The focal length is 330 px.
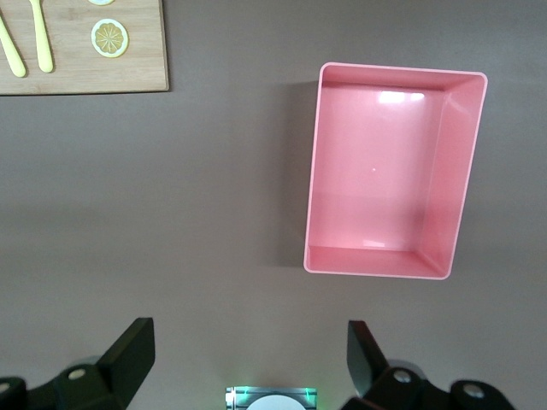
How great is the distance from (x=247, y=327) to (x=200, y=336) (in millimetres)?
99

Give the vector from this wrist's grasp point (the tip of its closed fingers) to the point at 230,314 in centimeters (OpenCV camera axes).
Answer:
(-8.1, 15.9, 50.2)

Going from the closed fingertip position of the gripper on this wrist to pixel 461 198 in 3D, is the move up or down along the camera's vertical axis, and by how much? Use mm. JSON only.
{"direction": "up", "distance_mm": 72}

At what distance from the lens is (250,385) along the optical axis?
0.704 metres

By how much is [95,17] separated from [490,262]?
0.829m

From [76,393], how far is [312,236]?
1.794ft

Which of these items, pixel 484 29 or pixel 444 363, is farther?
pixel 444 363

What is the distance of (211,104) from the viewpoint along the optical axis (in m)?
0.575

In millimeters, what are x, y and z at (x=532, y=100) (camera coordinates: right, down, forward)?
(445, -184, 568)

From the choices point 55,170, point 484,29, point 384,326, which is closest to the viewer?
point 484,29

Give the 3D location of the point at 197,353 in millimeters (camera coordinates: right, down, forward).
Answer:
(-164, 307, 687)

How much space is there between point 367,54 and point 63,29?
1.653ft

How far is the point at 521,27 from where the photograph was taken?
0.543m

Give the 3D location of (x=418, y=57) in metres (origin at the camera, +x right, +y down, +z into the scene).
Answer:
(0.241, -0.252, 0.555)

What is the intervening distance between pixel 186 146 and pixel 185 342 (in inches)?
15.80

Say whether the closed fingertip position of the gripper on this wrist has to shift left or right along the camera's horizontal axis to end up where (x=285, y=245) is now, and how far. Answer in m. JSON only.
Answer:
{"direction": "right", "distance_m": 0.030}

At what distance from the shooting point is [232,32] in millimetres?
548

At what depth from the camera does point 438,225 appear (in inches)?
22.52

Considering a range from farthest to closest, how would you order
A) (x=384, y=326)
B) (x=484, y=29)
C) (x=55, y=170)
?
(x=384, y=326) → (x=55, y=170) → (x=484, y=29)

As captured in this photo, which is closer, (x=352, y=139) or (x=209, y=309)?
(x=352, y=139)

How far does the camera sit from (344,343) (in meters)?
0.679

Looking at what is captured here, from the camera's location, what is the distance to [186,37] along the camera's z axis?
551mm

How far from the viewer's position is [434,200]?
590mm

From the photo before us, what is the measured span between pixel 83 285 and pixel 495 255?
0.810 meters

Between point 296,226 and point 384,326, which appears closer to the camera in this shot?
point 296,226

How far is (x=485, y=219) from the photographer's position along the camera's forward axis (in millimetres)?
617

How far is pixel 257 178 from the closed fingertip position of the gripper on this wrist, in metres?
0.454
